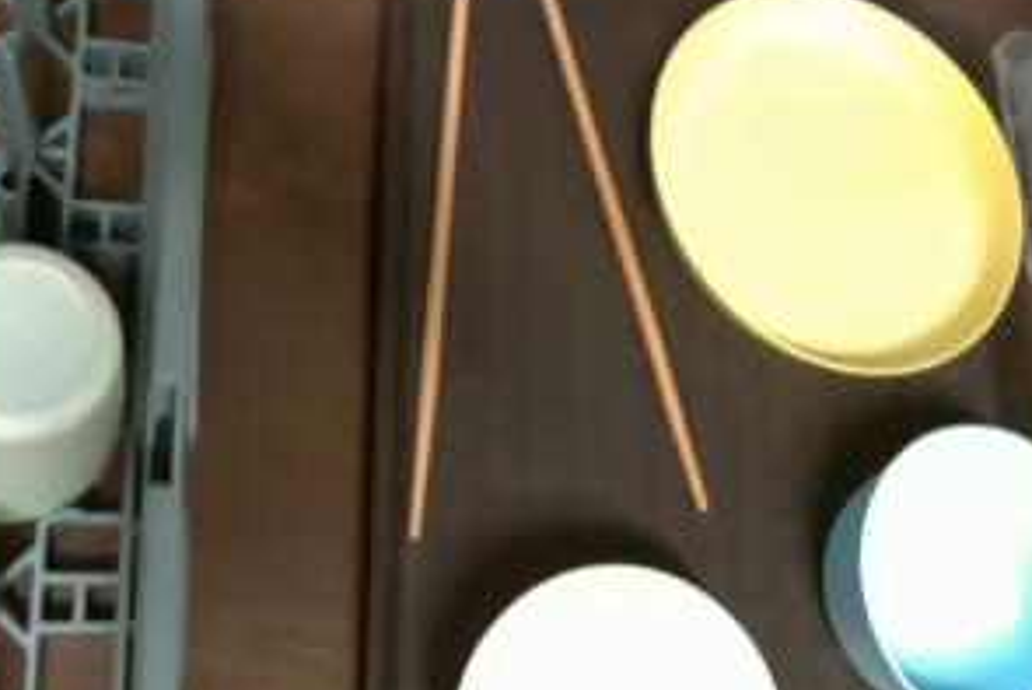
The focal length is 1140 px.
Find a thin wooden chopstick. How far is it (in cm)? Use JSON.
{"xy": [550, 8], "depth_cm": 50.3}
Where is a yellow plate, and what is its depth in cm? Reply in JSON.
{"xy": [841, 194], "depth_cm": 51.6}
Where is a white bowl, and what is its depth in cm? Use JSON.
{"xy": [1, 383], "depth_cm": 30.2}
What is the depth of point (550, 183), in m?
0.48
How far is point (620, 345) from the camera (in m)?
0.47
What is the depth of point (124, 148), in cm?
42.9
